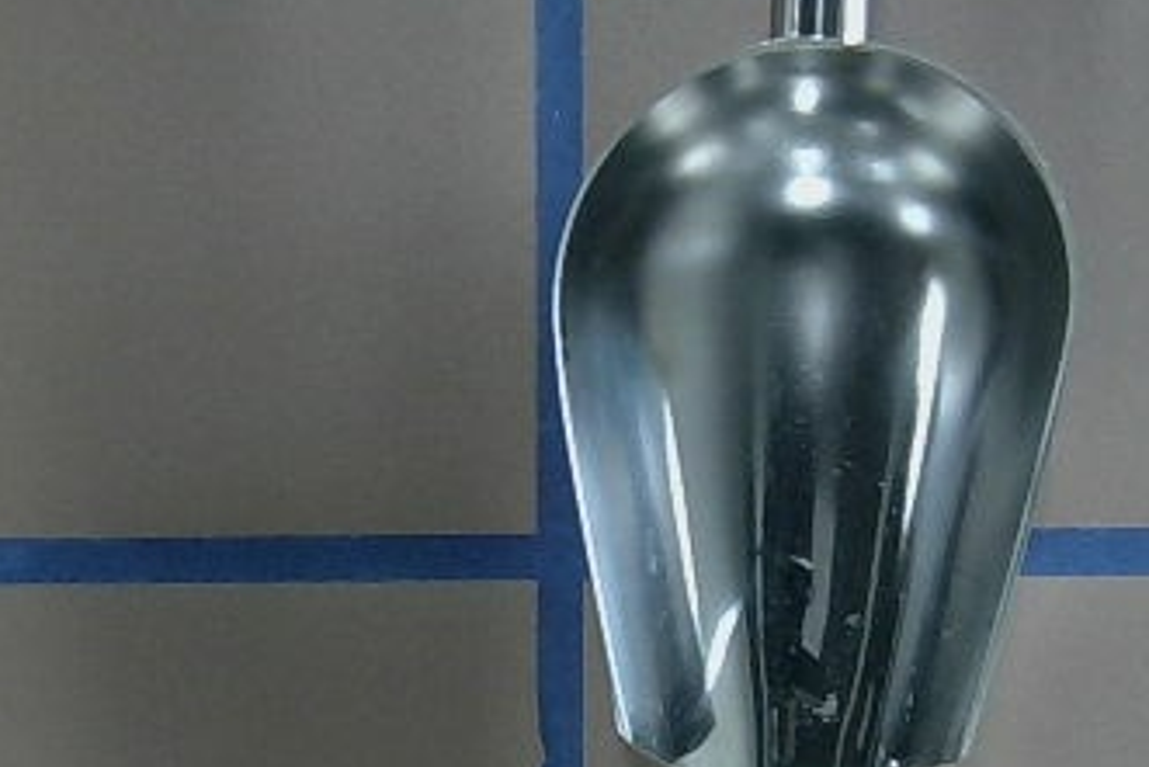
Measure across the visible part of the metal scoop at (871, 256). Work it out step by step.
Actual size: about 9.5 cm
Endpoints: (560, 256), (1067, 256)
Size in the image = 1067 - 560 = 507 px
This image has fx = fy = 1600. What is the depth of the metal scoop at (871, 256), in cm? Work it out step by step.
Distance = focal length * actual size / size in the image = 1600 * 9.5 / 507 = 30.0 cm
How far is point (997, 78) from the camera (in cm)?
34.0
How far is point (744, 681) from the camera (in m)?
0.322
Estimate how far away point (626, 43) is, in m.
0.344
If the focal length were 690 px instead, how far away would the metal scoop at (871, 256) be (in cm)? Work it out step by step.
Distance = focal length * actual size / size in the image = 690 * 9.5 / 507 = 12.9 cm
